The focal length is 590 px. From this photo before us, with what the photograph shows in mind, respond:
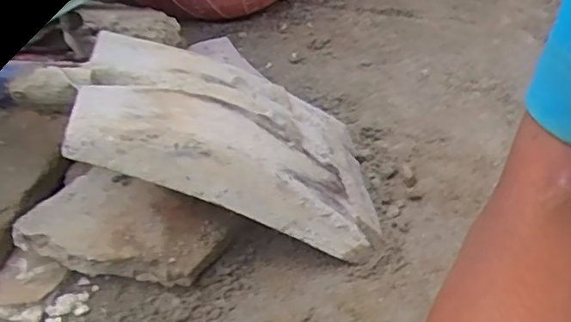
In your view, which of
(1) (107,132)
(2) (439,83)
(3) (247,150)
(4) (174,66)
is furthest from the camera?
(2) (439,83)

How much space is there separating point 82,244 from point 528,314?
1.341 ft

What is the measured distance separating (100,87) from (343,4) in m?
0.60

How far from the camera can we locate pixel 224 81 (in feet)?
1.90

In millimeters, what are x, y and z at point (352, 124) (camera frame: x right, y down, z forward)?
(83, -45, 731)

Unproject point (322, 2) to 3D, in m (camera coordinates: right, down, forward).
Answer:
(0.066, -0.279, 1.038)

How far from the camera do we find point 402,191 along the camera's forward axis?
62.6 centimetres

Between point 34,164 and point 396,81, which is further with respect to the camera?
point 396,81

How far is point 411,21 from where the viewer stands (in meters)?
0.95

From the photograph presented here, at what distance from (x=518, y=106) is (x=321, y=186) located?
0.35m

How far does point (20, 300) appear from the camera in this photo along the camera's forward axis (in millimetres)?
511

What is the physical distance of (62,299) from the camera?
517 millimetres

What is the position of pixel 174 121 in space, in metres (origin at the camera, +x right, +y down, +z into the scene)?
(-0.093, -0.033, 0.493)

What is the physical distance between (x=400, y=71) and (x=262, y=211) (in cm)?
40.1

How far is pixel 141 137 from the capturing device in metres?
0.47

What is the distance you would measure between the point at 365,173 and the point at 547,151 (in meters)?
0.45

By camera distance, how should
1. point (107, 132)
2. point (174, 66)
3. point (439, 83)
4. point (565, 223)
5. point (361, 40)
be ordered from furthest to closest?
point (361, 40), point (439, 83), point (174, 66), point (107, 132), point (565, 223)

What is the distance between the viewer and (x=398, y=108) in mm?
754

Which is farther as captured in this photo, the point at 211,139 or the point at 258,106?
the point at 258,106

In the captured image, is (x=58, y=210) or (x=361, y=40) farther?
(x=361, y=40)

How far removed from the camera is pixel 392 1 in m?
1.02

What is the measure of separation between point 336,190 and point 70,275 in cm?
25.7

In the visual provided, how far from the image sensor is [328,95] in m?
0.79
